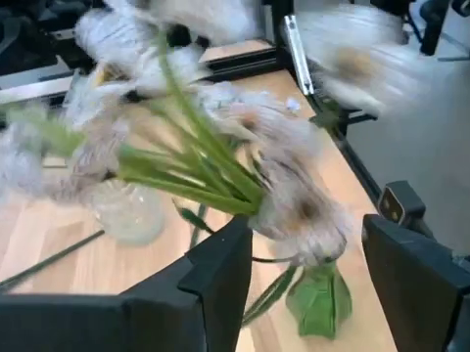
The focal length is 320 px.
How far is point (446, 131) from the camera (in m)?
1.771
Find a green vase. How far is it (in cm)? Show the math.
Position in the image: (318, 301)
Endpoints: (293, 314), (348, 290)
Span in the image = √((348 - 293)² + (314 - 290)²) = 60 px
Actual span ≈ 5.5 cm
Distance = focal length × actual span / span in the image = 320 × 5.5 / 60 = 29.3 cm
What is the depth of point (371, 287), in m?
0.329
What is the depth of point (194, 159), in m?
0.138
